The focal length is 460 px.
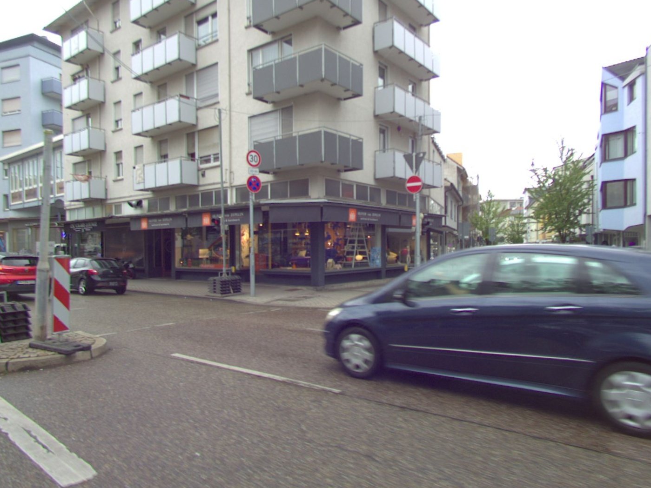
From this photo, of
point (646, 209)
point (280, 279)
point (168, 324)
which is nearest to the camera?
point (168, 324)

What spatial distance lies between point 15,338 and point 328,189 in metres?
12.8

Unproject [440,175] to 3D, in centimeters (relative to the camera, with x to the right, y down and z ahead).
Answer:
(592, -344, 2423)

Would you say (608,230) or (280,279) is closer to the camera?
(280,279)

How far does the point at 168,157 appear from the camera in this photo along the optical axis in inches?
922

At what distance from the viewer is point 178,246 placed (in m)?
23.5

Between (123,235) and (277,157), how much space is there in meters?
13.4

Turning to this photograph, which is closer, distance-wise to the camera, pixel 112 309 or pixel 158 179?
pixel 112 309

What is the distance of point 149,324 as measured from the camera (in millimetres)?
9836

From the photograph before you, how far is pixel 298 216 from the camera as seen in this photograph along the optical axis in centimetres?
1643

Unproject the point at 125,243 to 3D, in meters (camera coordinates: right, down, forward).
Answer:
(-11.39, -0.05, 26.05)

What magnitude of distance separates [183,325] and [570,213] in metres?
38.1

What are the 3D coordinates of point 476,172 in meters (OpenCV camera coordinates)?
(16.22, -7.45, 50.61)

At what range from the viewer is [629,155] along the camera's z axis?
3159 centimetres

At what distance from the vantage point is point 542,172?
4370 centimetres

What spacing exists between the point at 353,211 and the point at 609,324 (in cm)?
1444

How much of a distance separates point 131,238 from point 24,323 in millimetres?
19596

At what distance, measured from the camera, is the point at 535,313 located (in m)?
4.29

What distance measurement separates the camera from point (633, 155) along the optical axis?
30.9 m

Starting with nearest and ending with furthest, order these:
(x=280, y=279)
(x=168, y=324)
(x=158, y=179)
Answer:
(x=168, y=324)
(x=280, y=279)
(x=158, y=179)

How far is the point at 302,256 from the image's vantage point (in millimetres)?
20724

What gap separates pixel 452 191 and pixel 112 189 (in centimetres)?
2409

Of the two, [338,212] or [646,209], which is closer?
[338,212]
